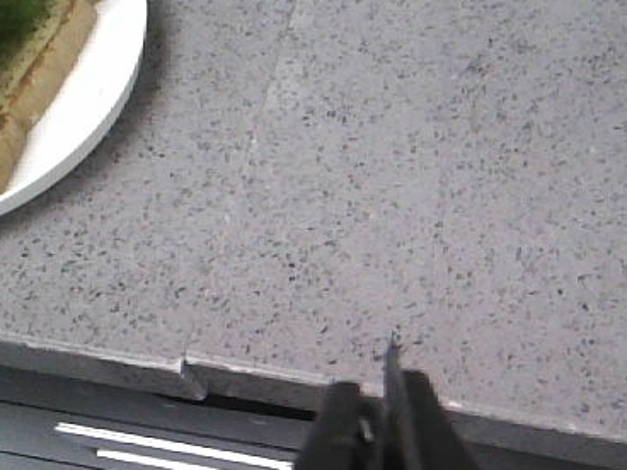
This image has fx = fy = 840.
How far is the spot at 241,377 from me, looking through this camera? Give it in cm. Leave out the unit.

30.4

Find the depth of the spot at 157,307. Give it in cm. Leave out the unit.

31.2

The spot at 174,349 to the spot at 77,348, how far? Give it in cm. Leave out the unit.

3.5

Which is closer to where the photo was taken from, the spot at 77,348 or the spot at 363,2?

spot at 77,348

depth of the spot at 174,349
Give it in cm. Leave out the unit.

30.4

